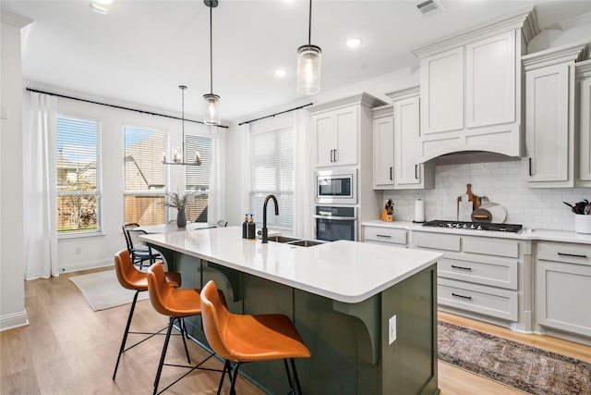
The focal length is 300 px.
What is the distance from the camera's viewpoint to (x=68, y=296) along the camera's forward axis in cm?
374

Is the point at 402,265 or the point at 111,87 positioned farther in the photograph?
the point at 111,87

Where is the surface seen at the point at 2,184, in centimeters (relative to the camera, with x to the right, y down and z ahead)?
(-272, -12, 279)

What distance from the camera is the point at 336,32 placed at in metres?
3.09

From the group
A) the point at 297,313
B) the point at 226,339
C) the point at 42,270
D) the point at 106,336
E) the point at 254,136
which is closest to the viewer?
the point at 226,339

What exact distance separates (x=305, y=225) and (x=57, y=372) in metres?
3.62

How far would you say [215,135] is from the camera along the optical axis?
6.68 metres

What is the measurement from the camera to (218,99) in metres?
2.64

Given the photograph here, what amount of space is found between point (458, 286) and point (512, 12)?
260cm

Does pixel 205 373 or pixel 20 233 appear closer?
pixel 205 373

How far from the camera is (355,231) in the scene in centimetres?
384

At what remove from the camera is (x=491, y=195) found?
3.35 m

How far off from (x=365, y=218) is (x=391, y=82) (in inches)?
75.3

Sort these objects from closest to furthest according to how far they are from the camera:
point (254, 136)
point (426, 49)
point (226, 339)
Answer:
point (226, 339) → point (426, 49) → point (254, 136)

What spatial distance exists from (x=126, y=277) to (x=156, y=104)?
439 cm

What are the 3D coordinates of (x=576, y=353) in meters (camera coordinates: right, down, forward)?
(2.22, 1.23, 2.37)

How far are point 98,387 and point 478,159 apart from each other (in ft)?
13.2

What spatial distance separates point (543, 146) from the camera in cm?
274

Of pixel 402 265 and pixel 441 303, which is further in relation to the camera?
pixel 441 303

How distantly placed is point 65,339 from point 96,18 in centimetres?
295

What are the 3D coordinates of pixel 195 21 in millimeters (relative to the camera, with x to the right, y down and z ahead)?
(-965, -1691, 2896)

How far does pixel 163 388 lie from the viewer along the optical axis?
1988mm

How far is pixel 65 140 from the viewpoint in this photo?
487 cm
